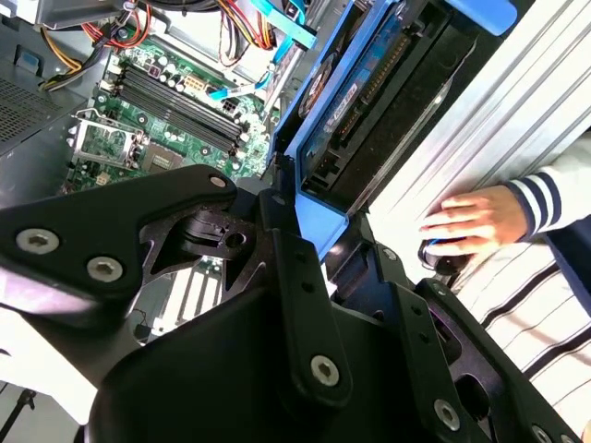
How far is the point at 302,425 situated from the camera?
0.061m

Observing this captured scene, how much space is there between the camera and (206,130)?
39.9cm

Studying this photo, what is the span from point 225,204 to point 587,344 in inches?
26.76

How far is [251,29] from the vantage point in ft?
0.987

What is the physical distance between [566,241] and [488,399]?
504 mm

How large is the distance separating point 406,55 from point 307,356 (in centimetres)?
10.1

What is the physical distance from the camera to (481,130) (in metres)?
0.430

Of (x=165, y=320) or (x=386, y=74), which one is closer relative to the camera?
(x=386, y=74)

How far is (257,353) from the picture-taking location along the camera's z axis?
70mm

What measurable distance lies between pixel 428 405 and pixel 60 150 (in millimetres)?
426

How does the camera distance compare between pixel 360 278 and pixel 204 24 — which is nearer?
pixel 360 278

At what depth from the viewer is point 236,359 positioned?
6.6cm

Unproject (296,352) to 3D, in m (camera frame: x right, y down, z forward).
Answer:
(0.001, 0.024, 0.065)

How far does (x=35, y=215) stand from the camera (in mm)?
68

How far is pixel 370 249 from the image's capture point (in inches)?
5.03

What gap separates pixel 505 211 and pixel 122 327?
47.6 centimetres

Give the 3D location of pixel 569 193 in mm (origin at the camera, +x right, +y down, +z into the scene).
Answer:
(335, -32, 440)

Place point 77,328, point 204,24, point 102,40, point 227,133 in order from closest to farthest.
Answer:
point 77,328
point 102,40
point 204,24
point 227,133

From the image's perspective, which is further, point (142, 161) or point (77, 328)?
point (142, 161)

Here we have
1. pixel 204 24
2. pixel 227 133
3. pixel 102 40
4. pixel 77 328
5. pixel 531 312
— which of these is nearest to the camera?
pixel 77 328

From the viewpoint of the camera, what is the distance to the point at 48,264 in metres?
0.061

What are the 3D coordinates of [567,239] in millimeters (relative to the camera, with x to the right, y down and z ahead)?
(367, 27, 485)

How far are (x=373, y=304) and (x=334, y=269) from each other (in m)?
0.030
